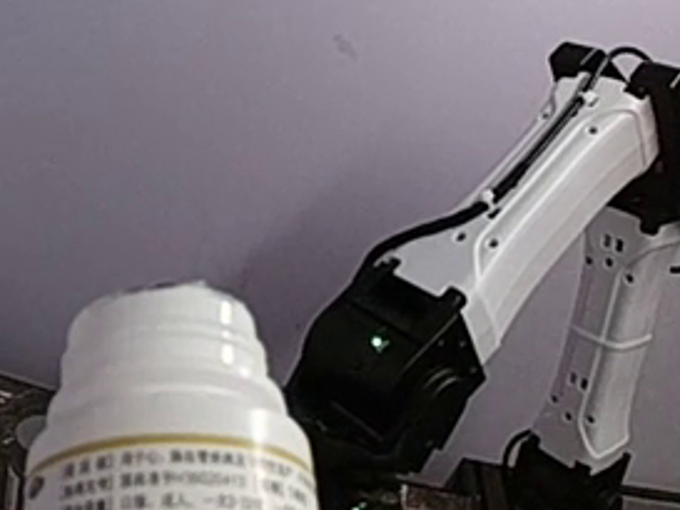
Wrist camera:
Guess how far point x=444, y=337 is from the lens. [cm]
41.1cm.

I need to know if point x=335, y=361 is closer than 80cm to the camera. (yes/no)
Yes.

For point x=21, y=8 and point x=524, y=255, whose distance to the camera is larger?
Point x=21, y=8.

